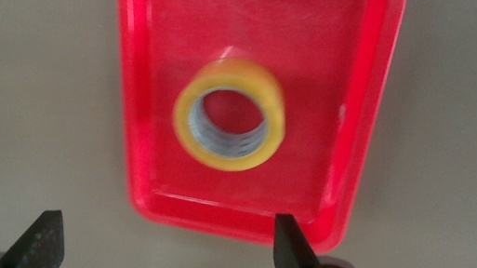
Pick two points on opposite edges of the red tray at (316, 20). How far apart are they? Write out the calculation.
Real span ~ 26.4 cm
Edge pixels: (124, 93), (376, 108)
Span in the image = sqrt((376 - 124)**2 + (108 - 93)**2) = 252 px
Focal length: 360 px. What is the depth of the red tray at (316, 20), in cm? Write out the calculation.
Depth = focal length * real span / span in the image = 360 * 26.4 / 252 = 37.7 cm
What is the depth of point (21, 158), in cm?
52.9
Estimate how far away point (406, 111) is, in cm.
36.9
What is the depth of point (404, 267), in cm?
44.4
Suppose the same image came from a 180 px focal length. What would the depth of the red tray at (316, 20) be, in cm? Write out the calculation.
Depth = focal length * real span / span in the image = 180 * 26.4 / 252 = 18.9 cm
